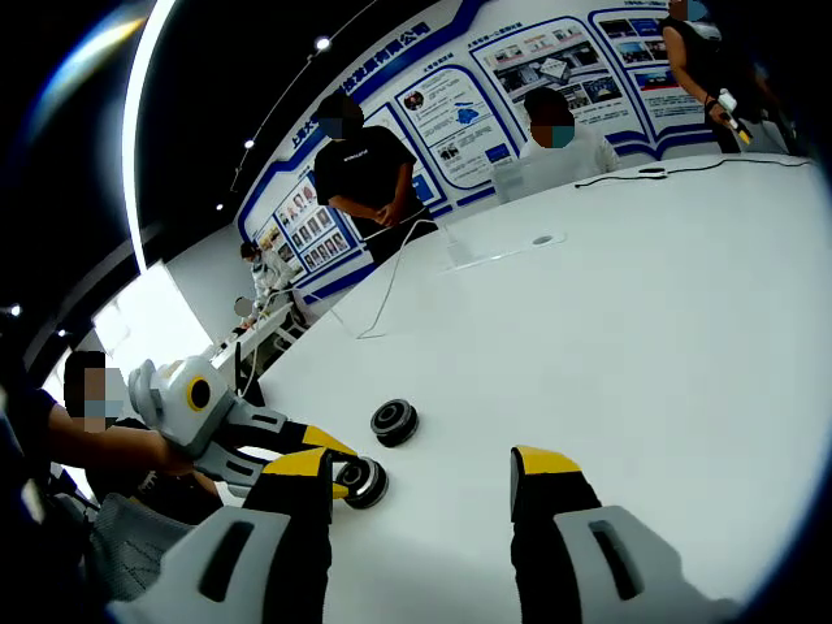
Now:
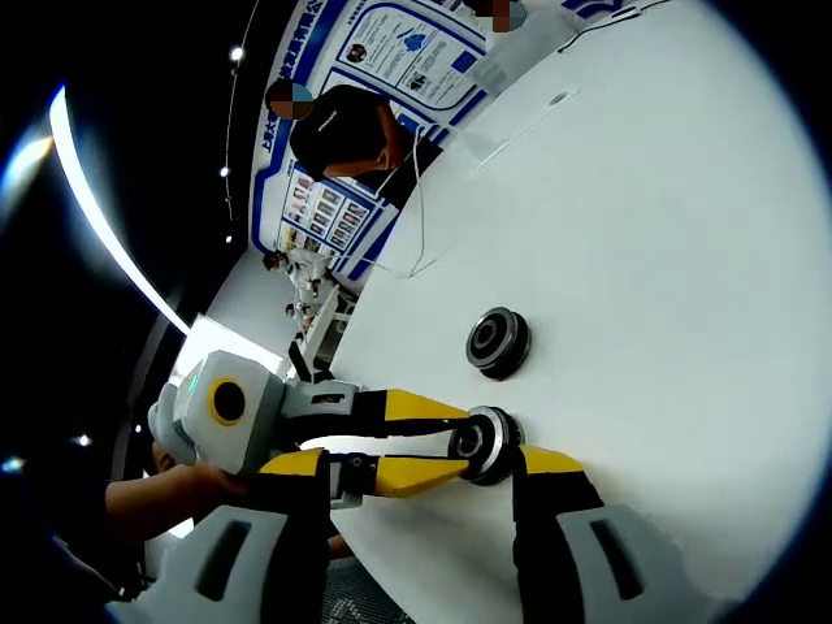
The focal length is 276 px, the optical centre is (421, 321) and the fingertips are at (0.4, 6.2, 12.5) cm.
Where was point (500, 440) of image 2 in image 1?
[370, 481]
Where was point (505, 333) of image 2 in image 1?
[399, 418]
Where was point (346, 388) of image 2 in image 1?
[279, 416]
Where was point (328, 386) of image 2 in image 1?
[267, 411]
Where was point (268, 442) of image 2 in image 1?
[212, 434]
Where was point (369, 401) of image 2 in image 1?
[294, 428]
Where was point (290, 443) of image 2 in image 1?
[229, 443]
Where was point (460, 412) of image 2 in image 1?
[354, 453]
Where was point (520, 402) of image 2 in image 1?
[394, 465]
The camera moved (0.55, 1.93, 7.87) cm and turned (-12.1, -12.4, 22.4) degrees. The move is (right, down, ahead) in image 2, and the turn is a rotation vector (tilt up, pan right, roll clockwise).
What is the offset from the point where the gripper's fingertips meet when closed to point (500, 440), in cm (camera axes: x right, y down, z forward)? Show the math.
In image 1: (370, 481)
Lens distortion: too large to triangulate
Estimated depth ≈ 11.8 cm
Right of the camera ≈ 3.8 cm
Down from the camera ≈ 5.6 cm
Offset = (right, down, depth) − fingertips = (3.8, 5.6, 11.8) − (0.4, 6.2, 12.5) = (3.4, -0.6, -0.7) cm
Is that point where the fingertips would close? maybe
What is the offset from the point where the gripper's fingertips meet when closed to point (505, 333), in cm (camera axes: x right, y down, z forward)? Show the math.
In image 1: (399, 418)
Lens distortion: too large to triangulate
Estimated depth ≈ 15.5 cm
Right of the camera ≈ 4.9 cm
Down from the camera ≈ 0.7 cm
Offset = (right, down, depth) − fingertips = (4.9, 0.7, 15.5) − (0.4, 6.2, 12.5) = (4.5, -5.5, 3.0) cm
Is that point where the fingertips would close? no
